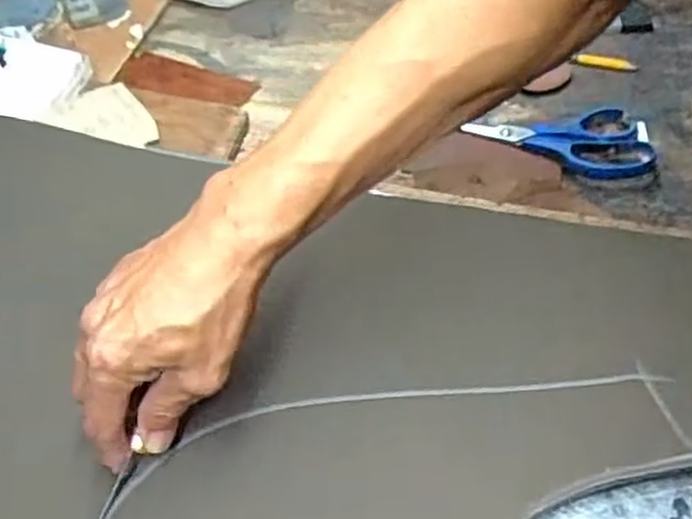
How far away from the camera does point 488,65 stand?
13.42 inches

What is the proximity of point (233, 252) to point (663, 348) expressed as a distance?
29.4cm

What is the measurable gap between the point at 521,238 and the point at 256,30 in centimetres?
34.0

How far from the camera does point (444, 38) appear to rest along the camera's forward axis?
33.6cm

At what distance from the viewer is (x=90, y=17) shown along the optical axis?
69.0cm

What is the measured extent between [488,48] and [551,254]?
19.5cm

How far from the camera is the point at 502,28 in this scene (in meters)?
0.332

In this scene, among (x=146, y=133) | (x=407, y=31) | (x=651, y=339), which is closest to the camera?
(x=407, y=31)

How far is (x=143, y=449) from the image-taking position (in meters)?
0.401

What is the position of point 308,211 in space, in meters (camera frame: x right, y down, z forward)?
(-0.018, -0.023, 0.350)

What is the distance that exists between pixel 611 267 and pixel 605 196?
0.074 metres

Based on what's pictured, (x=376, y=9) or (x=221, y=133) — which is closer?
(x=221, y=133)

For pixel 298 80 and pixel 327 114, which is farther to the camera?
pixel 298 80

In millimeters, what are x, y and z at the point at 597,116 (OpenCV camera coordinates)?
(197, -112, 563)

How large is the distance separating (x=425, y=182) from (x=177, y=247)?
8.62 inches

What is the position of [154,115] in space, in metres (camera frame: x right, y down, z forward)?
(-0.150, -0.113, 0.581)

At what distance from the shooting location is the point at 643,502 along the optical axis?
38.2 centimetres

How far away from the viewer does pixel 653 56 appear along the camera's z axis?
61.4 centimetres

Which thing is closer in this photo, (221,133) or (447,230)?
(447,230)

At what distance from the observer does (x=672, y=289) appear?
1.533 ft

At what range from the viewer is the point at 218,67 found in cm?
65.3

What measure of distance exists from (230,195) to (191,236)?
0.028 m

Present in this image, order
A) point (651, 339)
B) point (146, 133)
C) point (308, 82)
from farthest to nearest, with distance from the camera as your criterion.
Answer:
point (308, 82), point (146, 133), point (651, 339)
